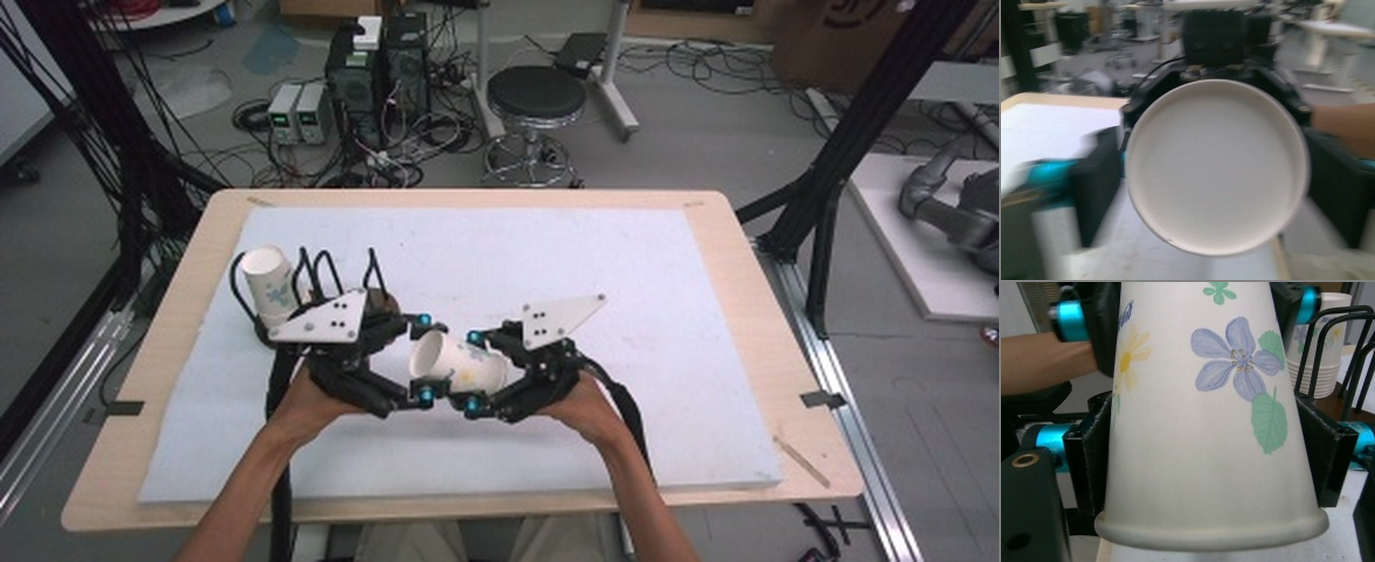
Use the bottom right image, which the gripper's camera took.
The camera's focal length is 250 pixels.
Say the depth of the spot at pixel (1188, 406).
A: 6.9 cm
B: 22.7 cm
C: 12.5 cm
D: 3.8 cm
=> A
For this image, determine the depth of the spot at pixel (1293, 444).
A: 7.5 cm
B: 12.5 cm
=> A
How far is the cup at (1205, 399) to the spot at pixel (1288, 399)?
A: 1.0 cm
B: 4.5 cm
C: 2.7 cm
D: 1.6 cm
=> C
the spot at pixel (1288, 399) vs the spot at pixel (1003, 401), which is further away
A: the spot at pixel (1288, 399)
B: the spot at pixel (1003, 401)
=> B
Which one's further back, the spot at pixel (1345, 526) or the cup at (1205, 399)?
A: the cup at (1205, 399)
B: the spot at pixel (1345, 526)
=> B
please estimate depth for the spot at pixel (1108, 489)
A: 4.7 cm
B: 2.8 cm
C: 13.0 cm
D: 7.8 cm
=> D
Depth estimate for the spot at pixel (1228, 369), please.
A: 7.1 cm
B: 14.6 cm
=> A
